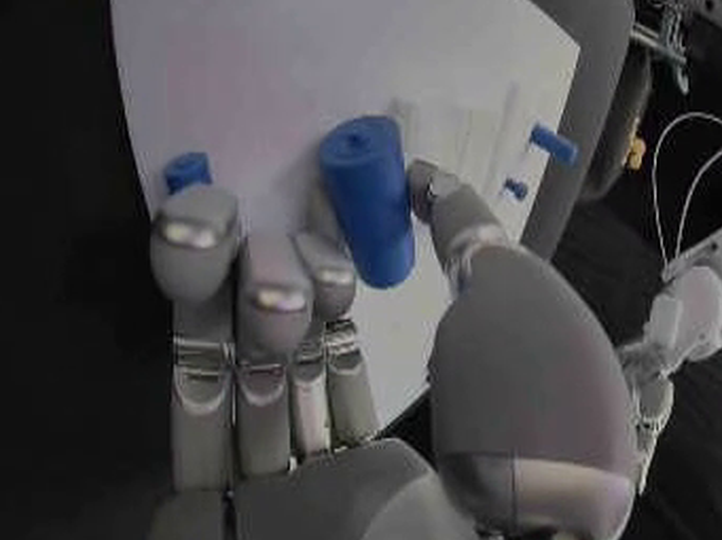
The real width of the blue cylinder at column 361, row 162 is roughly 3 cm.
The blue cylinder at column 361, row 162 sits 10 cm from the camera.
